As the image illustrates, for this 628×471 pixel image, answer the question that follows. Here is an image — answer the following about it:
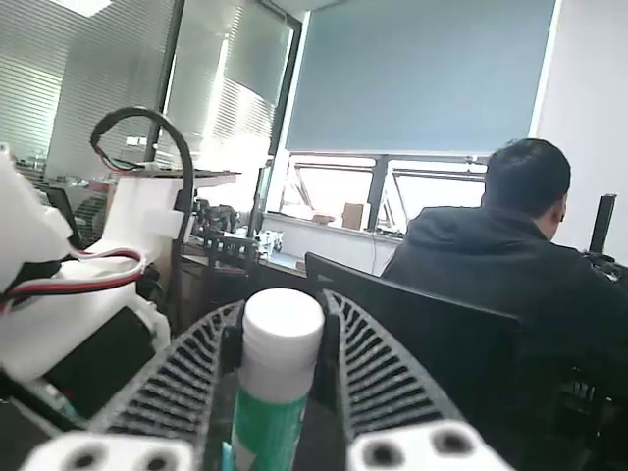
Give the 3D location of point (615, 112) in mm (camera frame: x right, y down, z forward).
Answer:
(1459, -564, 2111)

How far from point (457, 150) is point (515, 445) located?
6.787 ft

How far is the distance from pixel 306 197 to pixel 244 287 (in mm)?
1171

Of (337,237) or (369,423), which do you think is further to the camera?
(337,237)

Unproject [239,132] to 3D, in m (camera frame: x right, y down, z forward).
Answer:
(-0.541, -0.776, 3.512)

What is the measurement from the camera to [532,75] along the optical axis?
2379 mm

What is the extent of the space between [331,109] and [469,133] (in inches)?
42.66

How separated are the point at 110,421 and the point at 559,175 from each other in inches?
38.83

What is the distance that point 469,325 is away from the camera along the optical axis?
2.223ft

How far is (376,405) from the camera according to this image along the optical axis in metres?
0.09

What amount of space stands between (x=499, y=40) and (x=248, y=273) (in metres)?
1.92

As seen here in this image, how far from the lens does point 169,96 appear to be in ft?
10.39

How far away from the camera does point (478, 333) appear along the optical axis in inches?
26.52

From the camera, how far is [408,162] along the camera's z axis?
277.6cm

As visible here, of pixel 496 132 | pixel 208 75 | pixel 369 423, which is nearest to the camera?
pixel 369 423

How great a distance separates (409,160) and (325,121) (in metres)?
0.80

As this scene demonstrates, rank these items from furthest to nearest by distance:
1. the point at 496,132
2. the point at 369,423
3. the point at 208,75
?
the point at 208,75
the point at 496,132
the point at 369,423

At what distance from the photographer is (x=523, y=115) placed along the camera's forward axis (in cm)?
237.5

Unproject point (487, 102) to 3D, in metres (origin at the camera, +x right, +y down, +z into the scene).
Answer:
(1.006, -0.724, 2.511)

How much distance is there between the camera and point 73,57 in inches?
109.77

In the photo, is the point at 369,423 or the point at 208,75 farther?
the point at 208,75

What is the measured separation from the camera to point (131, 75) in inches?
117.94
